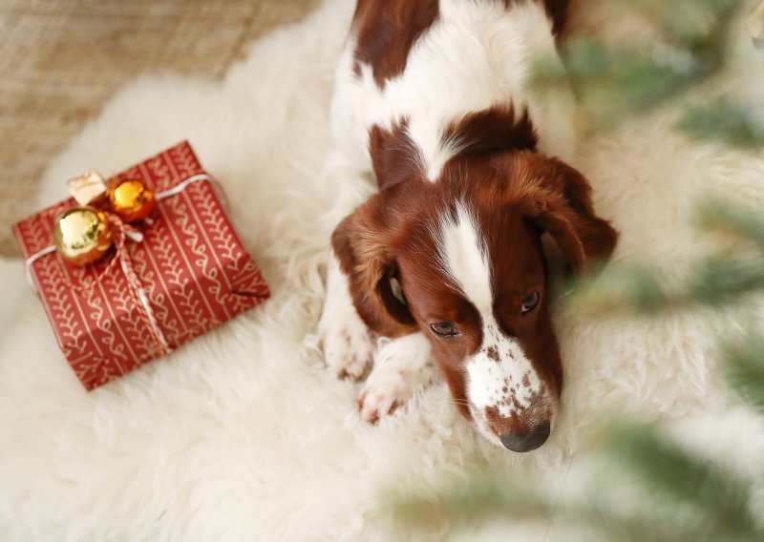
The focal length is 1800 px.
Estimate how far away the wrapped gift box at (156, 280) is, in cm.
124.4
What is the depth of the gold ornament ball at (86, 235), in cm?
122.0
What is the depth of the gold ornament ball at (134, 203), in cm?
124.1
